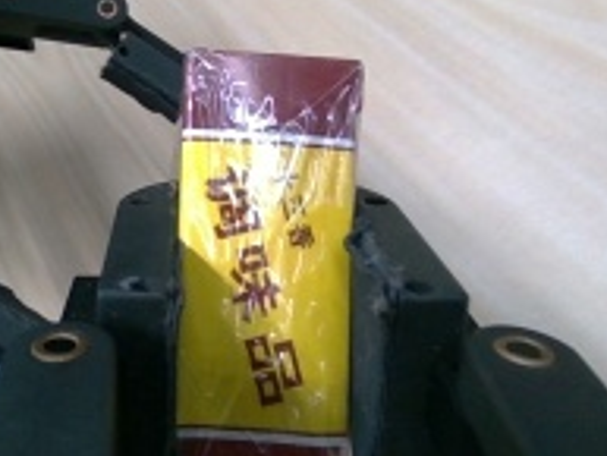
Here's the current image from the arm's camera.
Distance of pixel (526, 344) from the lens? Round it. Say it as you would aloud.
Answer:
Eight centimetres
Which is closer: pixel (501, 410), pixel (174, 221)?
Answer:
Pixel (501, 410)
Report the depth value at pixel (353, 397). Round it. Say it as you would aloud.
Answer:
Nine centimetres
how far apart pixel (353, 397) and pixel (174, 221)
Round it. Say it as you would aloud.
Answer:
Three centimetres
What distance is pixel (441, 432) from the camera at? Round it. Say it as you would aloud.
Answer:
Eight centimetres
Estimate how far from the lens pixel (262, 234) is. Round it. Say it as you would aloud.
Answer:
Nine centimetres
